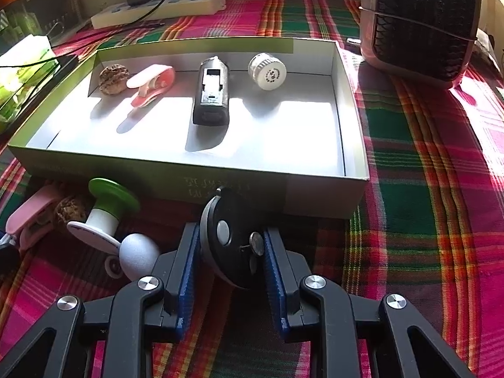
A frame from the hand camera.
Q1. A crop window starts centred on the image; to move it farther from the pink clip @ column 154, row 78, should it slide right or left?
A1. right

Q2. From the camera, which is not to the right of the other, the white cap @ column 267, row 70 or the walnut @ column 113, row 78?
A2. the walnut

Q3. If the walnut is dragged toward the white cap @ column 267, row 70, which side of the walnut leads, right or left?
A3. right

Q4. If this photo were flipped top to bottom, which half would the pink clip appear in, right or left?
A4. left

